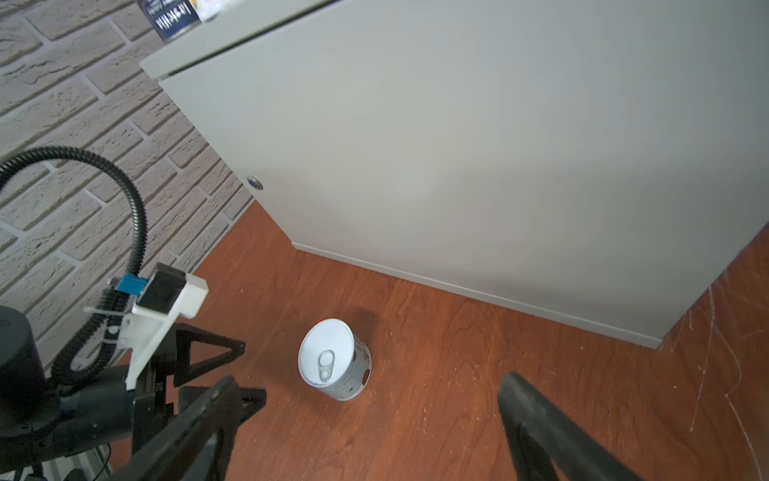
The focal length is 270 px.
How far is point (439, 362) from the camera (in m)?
0.329
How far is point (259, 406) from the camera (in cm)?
26.1
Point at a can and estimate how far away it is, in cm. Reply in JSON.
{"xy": [335, 356], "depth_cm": 31.7}
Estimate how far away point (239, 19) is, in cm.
20.9
